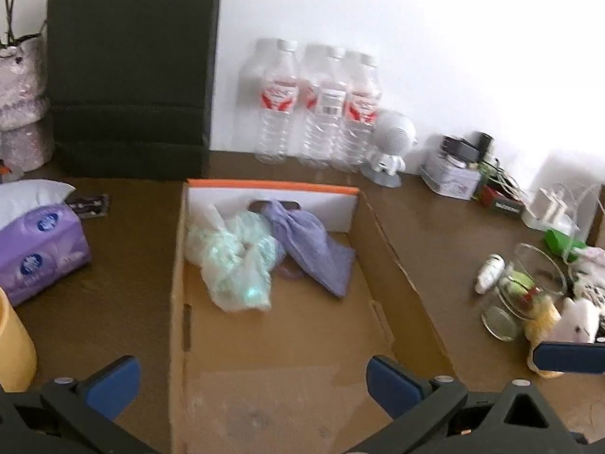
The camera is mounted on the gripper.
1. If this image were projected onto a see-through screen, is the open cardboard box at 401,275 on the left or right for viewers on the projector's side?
Right.
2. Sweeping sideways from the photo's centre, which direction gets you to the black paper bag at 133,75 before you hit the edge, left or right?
Left.
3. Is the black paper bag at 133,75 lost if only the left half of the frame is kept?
No.
